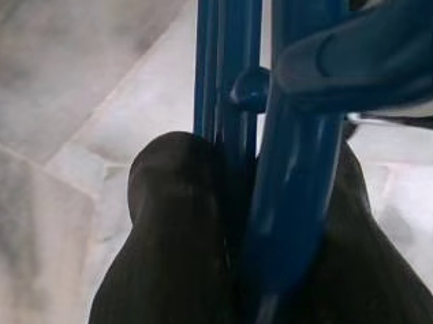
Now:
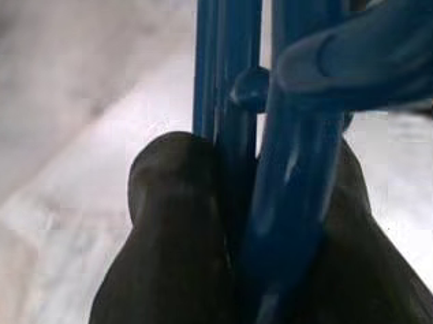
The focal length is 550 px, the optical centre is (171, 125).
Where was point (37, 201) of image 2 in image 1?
[89, 150]
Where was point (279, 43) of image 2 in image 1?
on the gripper
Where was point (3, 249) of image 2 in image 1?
[59, 205]
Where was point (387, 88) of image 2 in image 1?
on the gripper
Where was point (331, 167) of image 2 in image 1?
on the gripper
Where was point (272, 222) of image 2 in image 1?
on the gripper
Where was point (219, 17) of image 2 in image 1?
on the gripper
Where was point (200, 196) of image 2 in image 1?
on the gripper
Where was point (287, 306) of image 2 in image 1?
on the gripper
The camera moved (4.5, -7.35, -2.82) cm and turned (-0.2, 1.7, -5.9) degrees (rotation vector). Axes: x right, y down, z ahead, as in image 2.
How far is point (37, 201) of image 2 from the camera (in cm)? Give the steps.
Match in image 1: (89, 150)
Lens distortion: small
Without the rotation = (89, 150) rotated by (0.2, -1.7, 5.9) degrees = (70, 139)
Parallax in y = 139 − 201 = -62 px
Pixels from centre = 139 − 125 = 14 px
Depth = (focal length × move down − pixels from centre × move ahead) ÷ parallax = (550 × (-7.35) − 14 × (-2.82)) ÷ (-62) = (-4042.5 − (-39.48)) ÷ (-62) = -4003.02 ÷ (-62) = 64.6 cm
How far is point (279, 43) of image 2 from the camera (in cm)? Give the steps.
Match in image 1: it moves with the camera, so can't triangulate
Estimated depth ≈ 6.4 cm
